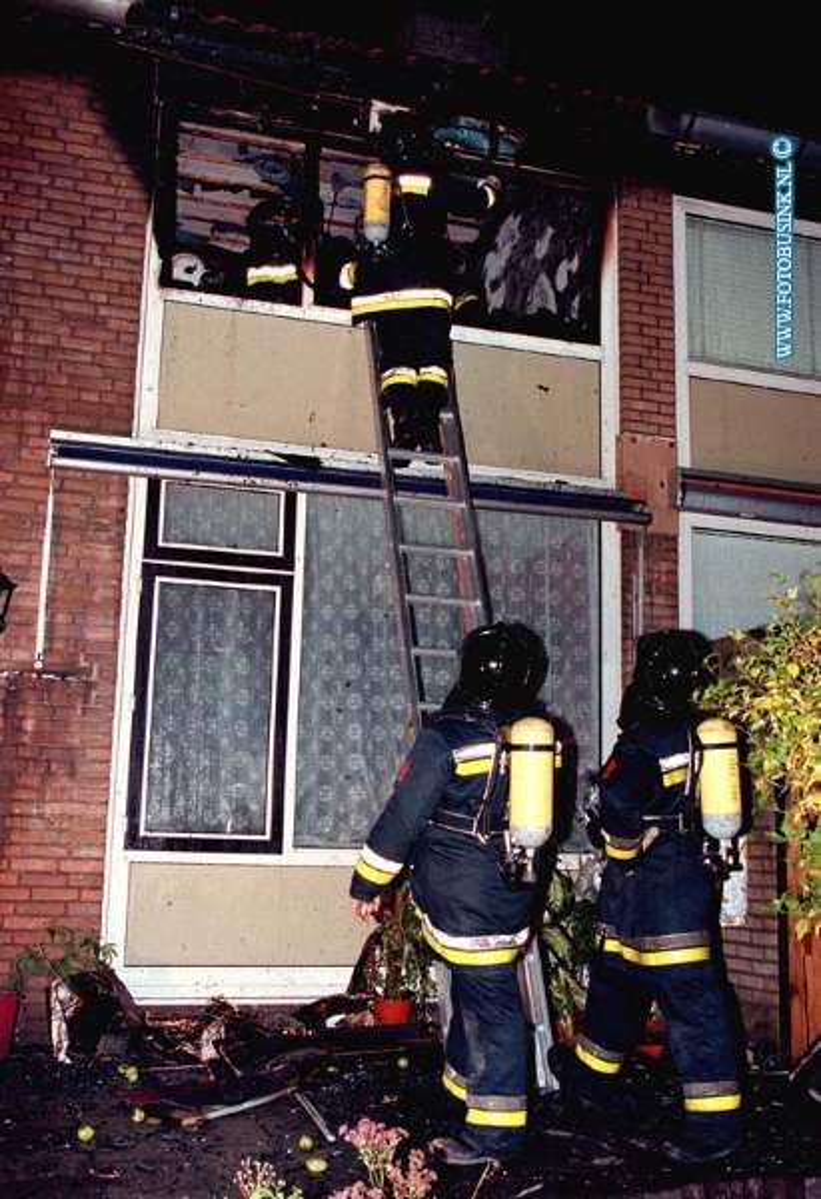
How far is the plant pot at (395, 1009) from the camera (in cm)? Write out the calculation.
Edges: (372, 1010), (412, 1010)
Actual size ≈ 20.8 cm
Apparent size = 412 − 372 = 40 px
Focal length ≈ 1070 px
Distance = focal length × actual size / apparent size = 1070 × 20.8 / 40 = 556.4 cm
